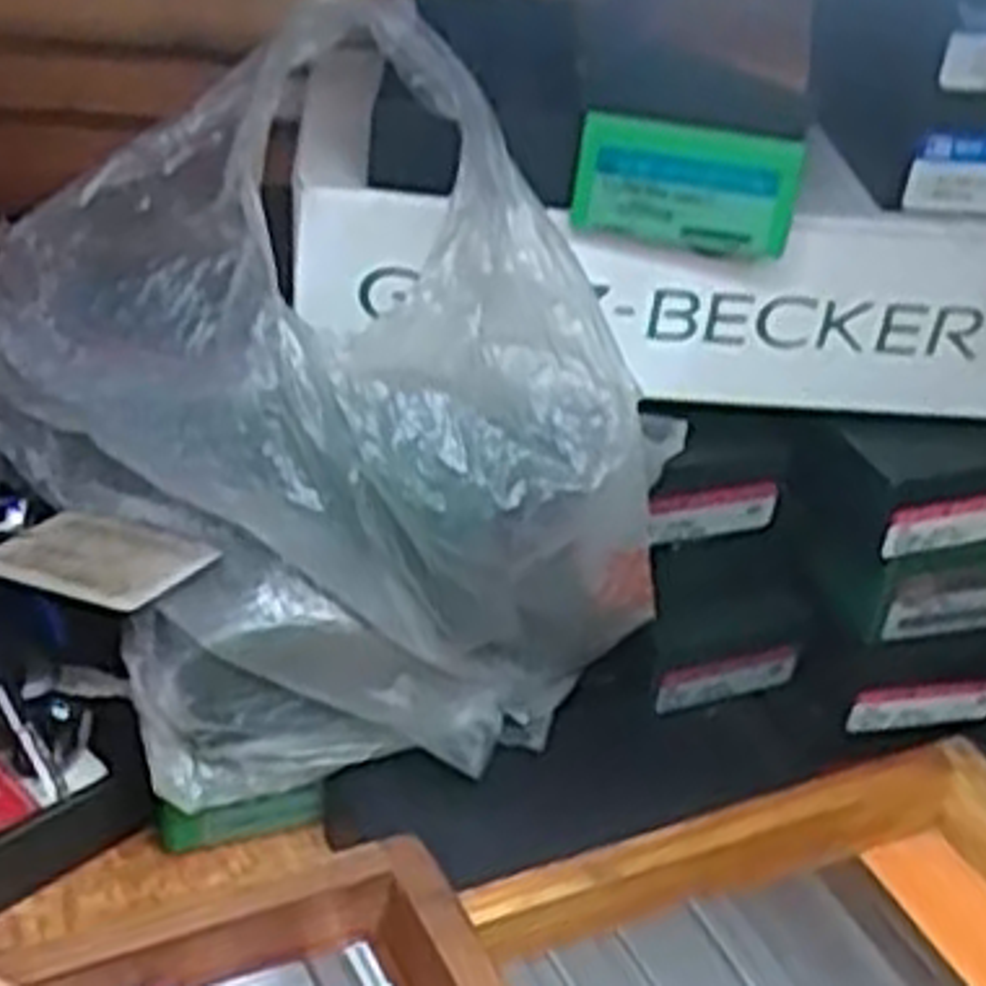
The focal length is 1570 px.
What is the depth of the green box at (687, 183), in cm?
42.4
